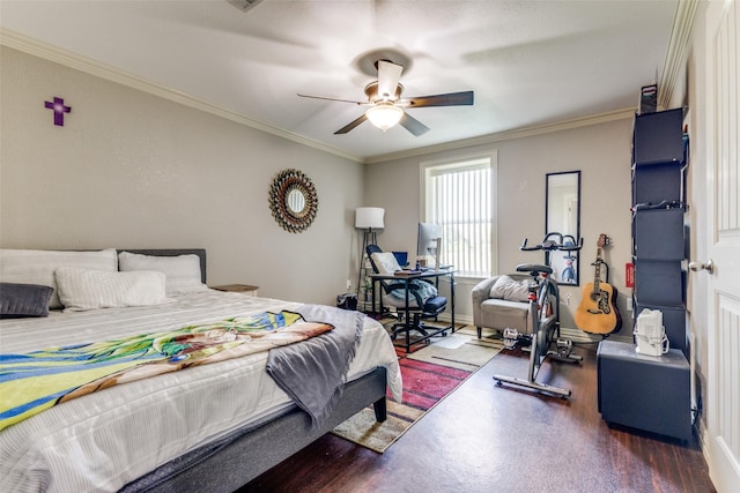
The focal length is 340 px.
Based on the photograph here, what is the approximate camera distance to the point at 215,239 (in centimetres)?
359

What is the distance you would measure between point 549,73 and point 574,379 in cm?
257

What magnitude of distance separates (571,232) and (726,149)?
2799 millimetres

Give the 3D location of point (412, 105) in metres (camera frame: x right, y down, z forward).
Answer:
(0.33, -1.11, 2.68)

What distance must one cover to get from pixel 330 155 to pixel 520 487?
4436 millimetres

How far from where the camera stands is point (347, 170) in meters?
5.35

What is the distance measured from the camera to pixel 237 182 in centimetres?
379

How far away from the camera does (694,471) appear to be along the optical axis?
1.66m

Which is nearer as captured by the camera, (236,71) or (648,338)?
(648,338)

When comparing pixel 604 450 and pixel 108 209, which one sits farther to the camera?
pixel 108 209

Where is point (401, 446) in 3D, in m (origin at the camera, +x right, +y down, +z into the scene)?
(0.17, 1.10, 1.87)

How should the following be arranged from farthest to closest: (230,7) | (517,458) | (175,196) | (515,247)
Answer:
(515,247) → (175,196) → (230,7) → (517,458)

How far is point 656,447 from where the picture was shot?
6.12 feet

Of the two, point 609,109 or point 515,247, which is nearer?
point 609,109

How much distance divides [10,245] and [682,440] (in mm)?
4421

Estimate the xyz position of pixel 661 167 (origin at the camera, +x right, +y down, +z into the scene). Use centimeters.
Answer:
(213, -57, 248)

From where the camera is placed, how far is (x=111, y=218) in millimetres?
2846

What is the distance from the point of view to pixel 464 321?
4719mm

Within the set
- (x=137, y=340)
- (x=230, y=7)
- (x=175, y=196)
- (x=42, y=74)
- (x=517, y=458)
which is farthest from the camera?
(x=175, y=196)

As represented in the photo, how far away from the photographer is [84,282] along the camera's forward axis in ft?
7.36

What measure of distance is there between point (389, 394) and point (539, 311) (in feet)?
4.53

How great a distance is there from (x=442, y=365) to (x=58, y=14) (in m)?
3.80

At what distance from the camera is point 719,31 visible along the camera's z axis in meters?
1.38
